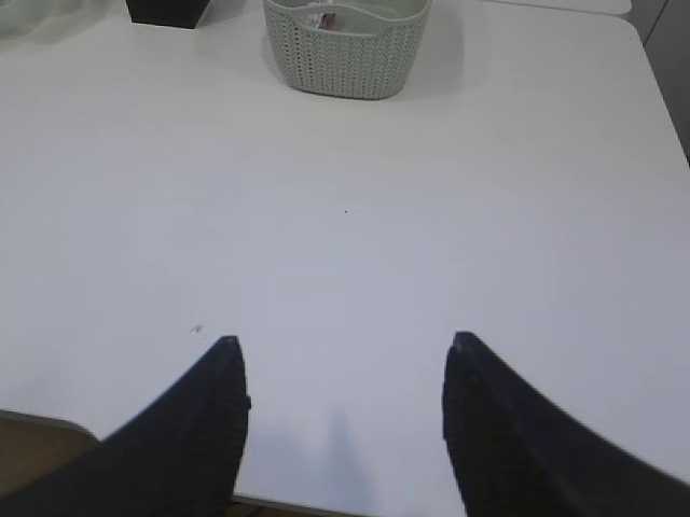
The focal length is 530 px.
Which way should I jog the tool to line it up with the basket at (362,58), left or right?
A: left
B: right
B
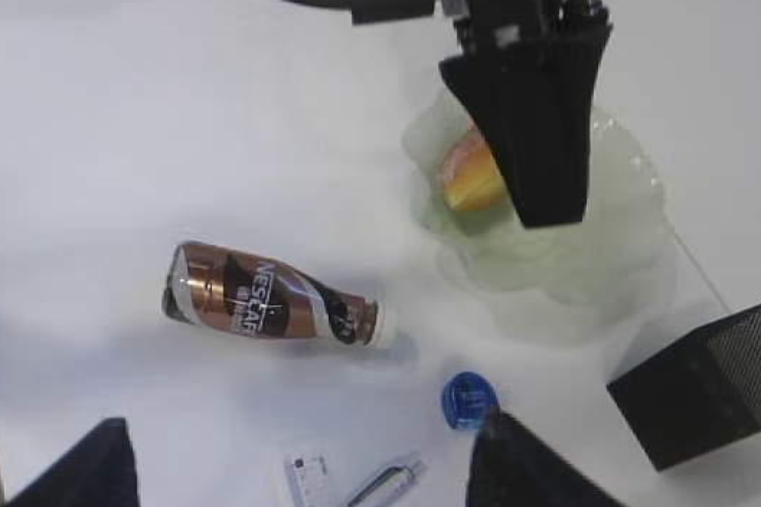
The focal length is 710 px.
Which way should I jog the tool to line it up with the grey pen at (394,480), left or right?
A: left
B: right
B
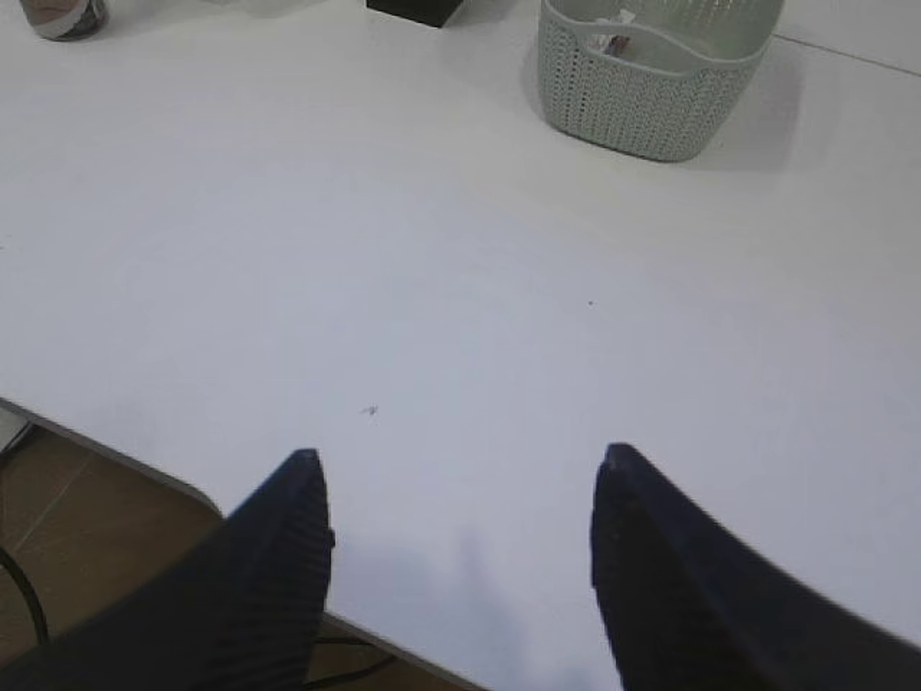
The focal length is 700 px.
Which way should I jog the tool to line it up with the basket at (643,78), left or right?
A: right
B: left
A
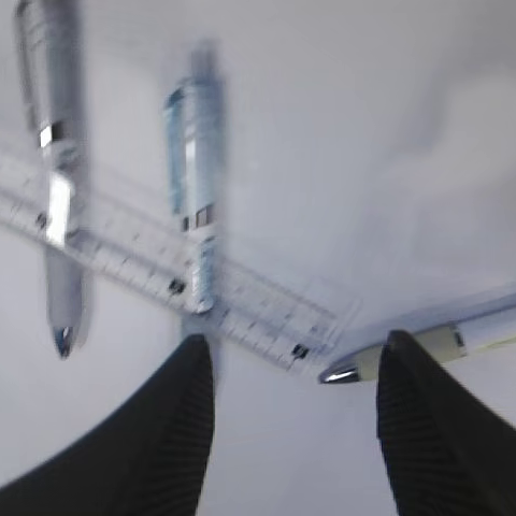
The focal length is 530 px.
Which way should I jog the tool to line it up with the grey-clipped pen at (47,34), left or right?
A: left
B: right
A
